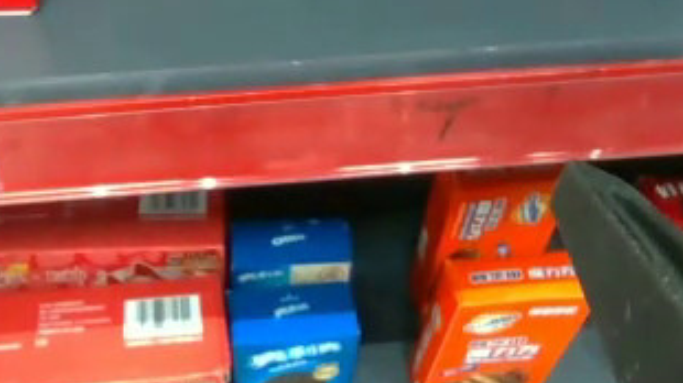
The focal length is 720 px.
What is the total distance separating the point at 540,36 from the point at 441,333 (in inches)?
12.39

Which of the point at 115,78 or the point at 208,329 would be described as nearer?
the point at 115,78

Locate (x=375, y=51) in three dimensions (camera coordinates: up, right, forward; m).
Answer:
(0.059, 0.013, 0.314)

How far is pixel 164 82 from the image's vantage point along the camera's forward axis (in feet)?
0.97

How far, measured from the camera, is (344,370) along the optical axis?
1.914 feet

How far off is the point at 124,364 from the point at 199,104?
27.5cm

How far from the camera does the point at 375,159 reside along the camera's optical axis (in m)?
0.32

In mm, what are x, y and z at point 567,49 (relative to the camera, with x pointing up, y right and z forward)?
(60, 94, 328)

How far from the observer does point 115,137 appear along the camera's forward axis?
0.945 feet

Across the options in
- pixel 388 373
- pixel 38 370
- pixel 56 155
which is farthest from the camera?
pixel 388 373

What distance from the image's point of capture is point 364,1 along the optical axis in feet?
1.11

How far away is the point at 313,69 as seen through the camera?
30.6 centimetres

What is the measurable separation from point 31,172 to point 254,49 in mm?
109

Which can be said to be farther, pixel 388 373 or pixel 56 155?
pixel 388 373

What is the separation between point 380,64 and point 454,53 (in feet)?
0.11

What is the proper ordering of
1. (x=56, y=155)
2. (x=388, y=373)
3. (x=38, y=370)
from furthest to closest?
(x=388, y=373), (x=38, y=370), (x=56, y=155)

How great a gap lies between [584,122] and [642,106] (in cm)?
2.4

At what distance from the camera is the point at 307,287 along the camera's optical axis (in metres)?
0.58

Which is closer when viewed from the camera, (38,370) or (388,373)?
(38,370)

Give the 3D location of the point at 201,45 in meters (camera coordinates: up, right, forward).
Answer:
(0.063, -0.061, 0.308)

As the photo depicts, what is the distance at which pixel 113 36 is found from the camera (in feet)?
1.01

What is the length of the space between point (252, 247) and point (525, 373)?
0.26 m

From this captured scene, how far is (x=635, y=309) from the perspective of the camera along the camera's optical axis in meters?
0.11
